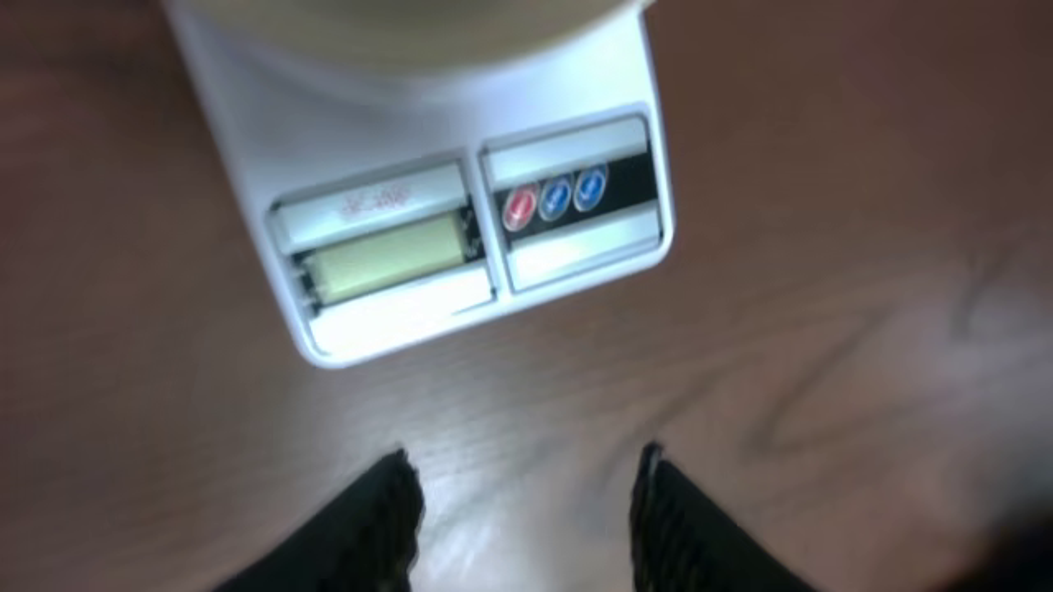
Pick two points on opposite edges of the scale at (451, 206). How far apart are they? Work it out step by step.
Physical size ≈ 15.1 cm
Opposite edges: (236, 191), (648, 59)
Apparent size = sqrt((648 - 236)^2 + (191 - 59)^2) = 433 px
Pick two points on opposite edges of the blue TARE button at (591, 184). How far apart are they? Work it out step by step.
Physical size ≈ 1.7 cm
Opposite edges: (587, 210), (594, 166)
Apparent size = sqrt((594 - 587)^2 + (210 - 166)^2) = 45 px
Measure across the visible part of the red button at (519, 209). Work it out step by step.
Physical size ≈ 1.6 cm
Opposite edges: (515, 230), (524, 187)
Apparent size = sqrt((524 - 515)^2 + (230 - 187)^2) = 44 px
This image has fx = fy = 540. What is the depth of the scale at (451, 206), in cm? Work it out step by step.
Depth = focal length * physical size / apparent size = 540 * 15.1 / 433 = 18.8 cm
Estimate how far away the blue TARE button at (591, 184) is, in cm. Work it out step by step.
Depth = focal length * physical size / apparent size = 540 * 1.7 / 45 = 20.4 cm
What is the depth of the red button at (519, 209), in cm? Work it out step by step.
Depth = focal length * physical size / apparent size = 540 * 1.6 / 44 = 19.6 cm
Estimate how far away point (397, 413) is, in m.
0.215
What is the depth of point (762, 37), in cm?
23.5
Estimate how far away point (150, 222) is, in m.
0.180
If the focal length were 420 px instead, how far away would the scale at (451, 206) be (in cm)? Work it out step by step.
Depth = focal length * physical size / apparent size = 420 * 15.1 / 433 = 14.6 cm
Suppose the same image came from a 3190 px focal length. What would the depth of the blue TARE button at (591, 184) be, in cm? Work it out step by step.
Depth = focal length * physical size / apparent size = 3190 * 1.7 / 45 = 120.5 cm
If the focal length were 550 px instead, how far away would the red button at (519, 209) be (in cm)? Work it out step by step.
Depth = focal length * physical size / apparent size = 550 * 1.6 / 44 = 20.0 cm
